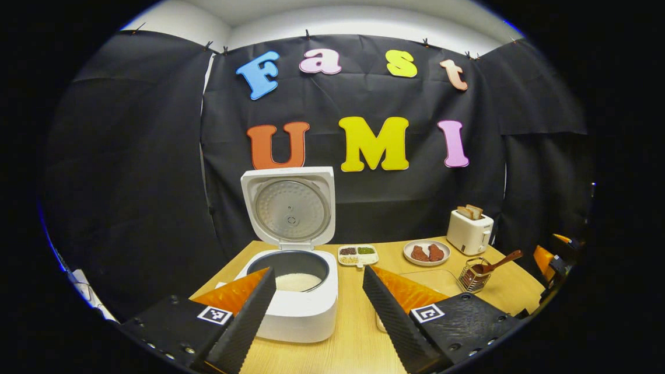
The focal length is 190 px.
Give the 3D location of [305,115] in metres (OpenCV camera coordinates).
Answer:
(-0.122, -0.382, 0.817)

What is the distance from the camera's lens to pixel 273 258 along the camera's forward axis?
433mm

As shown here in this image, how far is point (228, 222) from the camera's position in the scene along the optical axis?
33.58 inches

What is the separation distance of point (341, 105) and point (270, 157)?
43.8 cm

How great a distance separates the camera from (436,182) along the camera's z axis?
0.83 meters

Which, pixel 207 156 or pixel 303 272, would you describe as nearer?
pixel 303 272

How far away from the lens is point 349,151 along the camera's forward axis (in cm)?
84.3

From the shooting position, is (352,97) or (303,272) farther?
(352,97)

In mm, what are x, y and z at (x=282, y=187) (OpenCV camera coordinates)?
(-118, 1, 432)

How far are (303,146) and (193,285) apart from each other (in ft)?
3.26

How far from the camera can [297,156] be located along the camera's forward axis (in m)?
0.83

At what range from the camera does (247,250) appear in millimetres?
731

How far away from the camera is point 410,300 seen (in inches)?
3.30

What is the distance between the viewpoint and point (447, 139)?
2.629 feet

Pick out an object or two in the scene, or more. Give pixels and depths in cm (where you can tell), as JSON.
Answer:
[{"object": "white toaster", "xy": [468, 229], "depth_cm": 54.1}, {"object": "small divided dish", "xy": [359, 255], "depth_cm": 67.2}, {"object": "white rice cooker", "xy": [302, 302], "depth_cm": 23.5}, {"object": "wooden spoon", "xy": [497, 263]}, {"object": "wooden table", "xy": [349, 355]}, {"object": "wire chopstick holder", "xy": [473, 275]}]

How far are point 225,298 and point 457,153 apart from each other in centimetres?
105.1

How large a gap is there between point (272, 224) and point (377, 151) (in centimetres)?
60.8

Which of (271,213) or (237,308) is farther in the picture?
(271,213)
